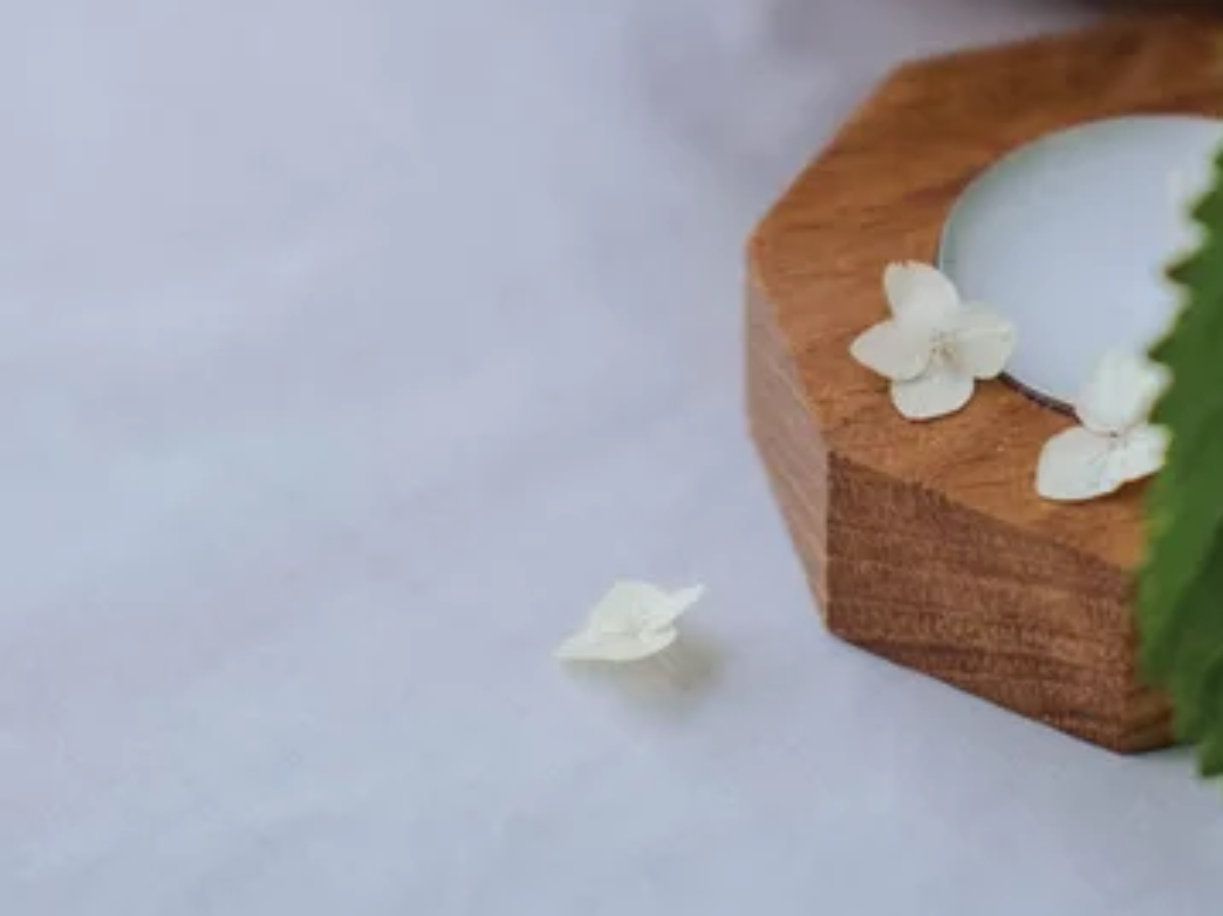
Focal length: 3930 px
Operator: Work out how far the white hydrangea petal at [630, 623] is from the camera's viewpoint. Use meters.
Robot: 0.489 meters
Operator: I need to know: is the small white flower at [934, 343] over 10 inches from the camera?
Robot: yep
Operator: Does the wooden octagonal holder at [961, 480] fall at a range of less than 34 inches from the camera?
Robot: yep
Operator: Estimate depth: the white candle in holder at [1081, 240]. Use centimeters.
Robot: 49.7 centimeters
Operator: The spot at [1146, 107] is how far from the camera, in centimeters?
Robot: 51.5 centimeters
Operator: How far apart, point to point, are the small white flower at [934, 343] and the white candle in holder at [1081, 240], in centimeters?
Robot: 3.2 centimeters
